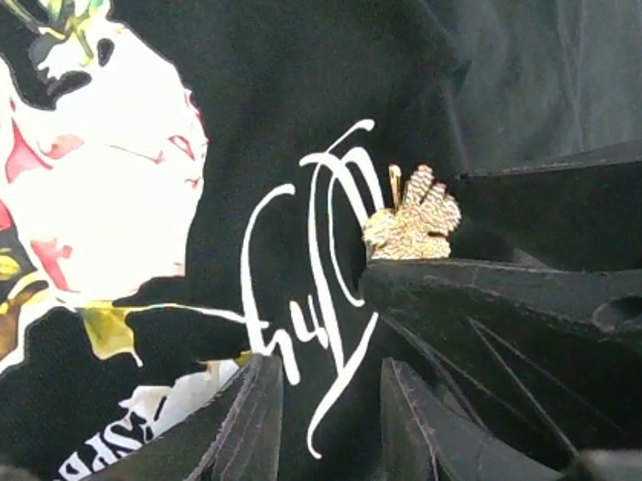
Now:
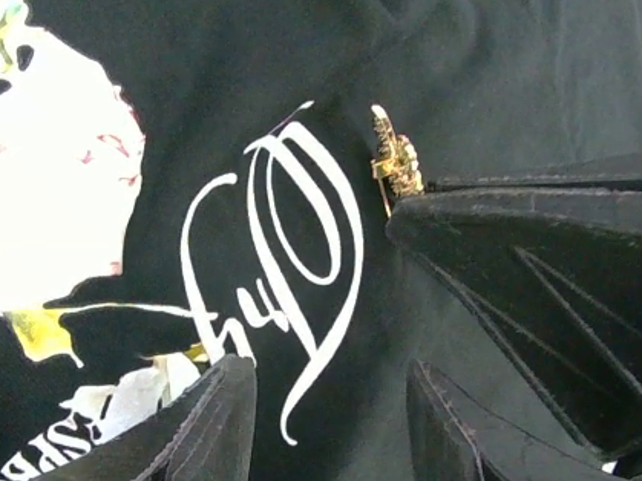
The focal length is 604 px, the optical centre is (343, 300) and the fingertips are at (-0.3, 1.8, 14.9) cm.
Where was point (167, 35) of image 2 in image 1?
[233, 40]
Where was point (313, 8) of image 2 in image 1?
[372, 23]
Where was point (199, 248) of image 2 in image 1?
[258, 257]
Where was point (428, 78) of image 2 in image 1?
[466, 102]
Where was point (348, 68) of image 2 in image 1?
[400, 87]
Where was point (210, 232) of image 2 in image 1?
[270, 241]
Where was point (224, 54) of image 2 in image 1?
[285, 63]
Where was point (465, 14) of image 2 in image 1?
[498, 37]
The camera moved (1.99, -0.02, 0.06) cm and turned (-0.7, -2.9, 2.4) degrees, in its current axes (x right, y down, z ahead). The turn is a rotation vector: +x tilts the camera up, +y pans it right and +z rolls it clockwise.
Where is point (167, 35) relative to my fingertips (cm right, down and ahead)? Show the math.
In image 1: (233, 40)
Lens distortion: small
Corrected for the turn = (233, 40) rotated by (0.7, 2.9, -2.4) degrees = (253, 38)
Disparity in x = 253 − 167 = 86 px
Pixels from centre = 253 − 343 = -90 px
Depth = (focal length × move right − pixels from centre × move ahead) / disparity = (604 × 1.99 − (-90) × 0.06) / 86 = (1201.96 − (-5.4)) / 86 = 1207.36 / 86 = 14.0 cm
Right of the camera = (x − centre x) × depth / focal length = (167 − 343) × 14.0 / 604 = -4.1 cm
Down from the camera = (y − centre y) × depth / focal length = (35 − 300) × 14.0 / 604 = -6.1 cm
From the fingertips = (right, down, depth) − fingertips = (-4.1, -6.1, 14.0) − (-0.3, 1.8, 14.9) = (-3.8, -7.9, -0.9) cm
Between the fingers? no
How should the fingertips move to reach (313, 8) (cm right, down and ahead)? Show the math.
In image 1: (372, 23)
Lens distortion: small
Corrected for the turn = (372, 23) rotated by (0.7, 2.9, -2.4) degrees = (391, 11)
Disparity in x = 391 − 313 = 78 px
Pixels from centre = 391 − 343 = 48 px
Depth = (focal length × move right − pixels from centre × move ahead) / disparity = (604 × 1.99 − 48 × 0.06) / 78 = (1201.96 − 2.88) / 78 = 1199.08 / 78 = 15.4 cm
Right of the camera = (x − centre x) × depth / focal length = (313 − 343) × 15.4 / 604 = -0.8 cm
Down from the camera = (y − centre y) × depth / focal length = (8 − 300) × 15.4 / 604 = -7.4 cm
From the fingertips = (right, down, depth) − fingertips = (-0.8, -7.4, 15.4) − (-0.3, 1.8, 14.9) = (-0.5, -9.2, 0.5) cm
Between the fingers? no
